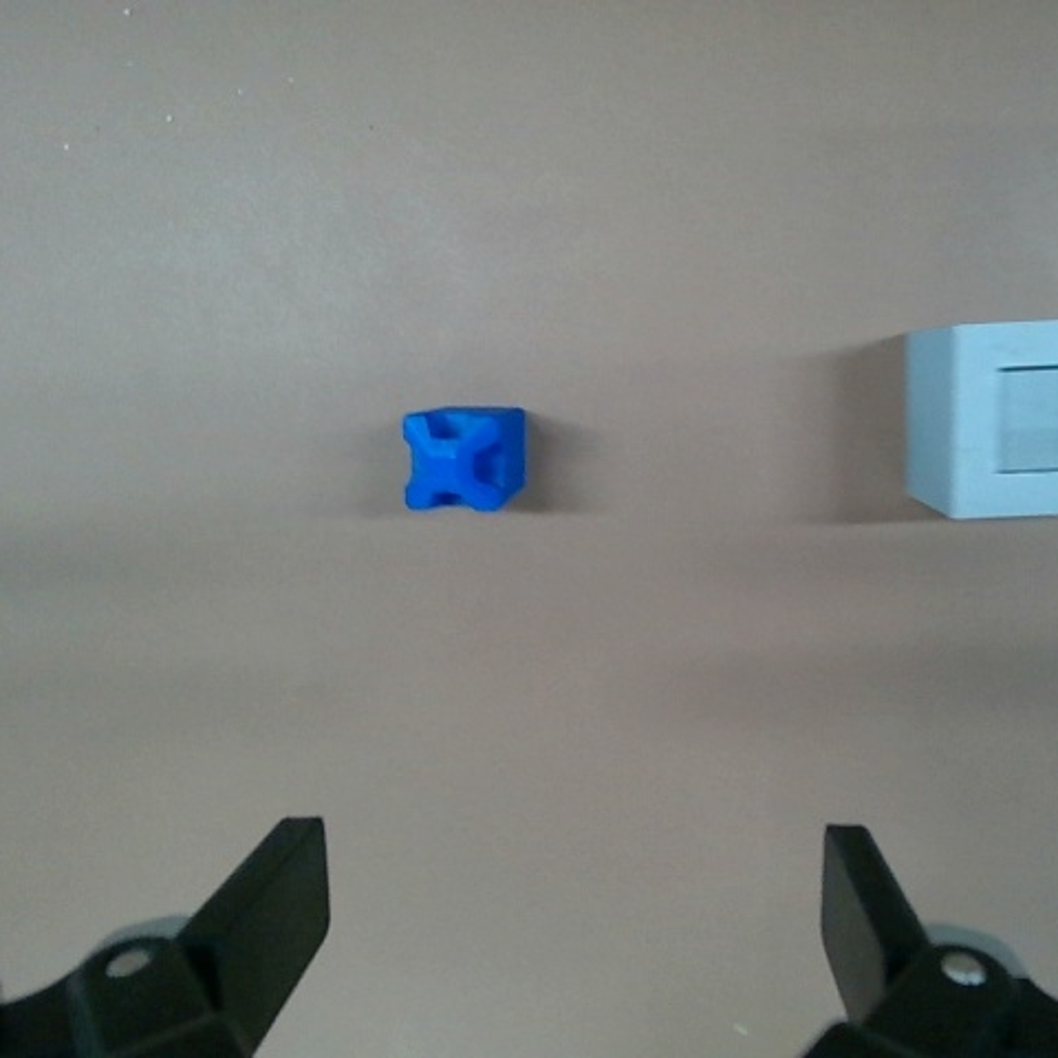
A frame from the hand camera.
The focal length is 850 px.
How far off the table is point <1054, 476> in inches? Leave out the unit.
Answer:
3.1
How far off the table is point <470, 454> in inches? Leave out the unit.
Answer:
3.4
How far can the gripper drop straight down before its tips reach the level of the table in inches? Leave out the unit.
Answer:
13.1
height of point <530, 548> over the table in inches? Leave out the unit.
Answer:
0.0
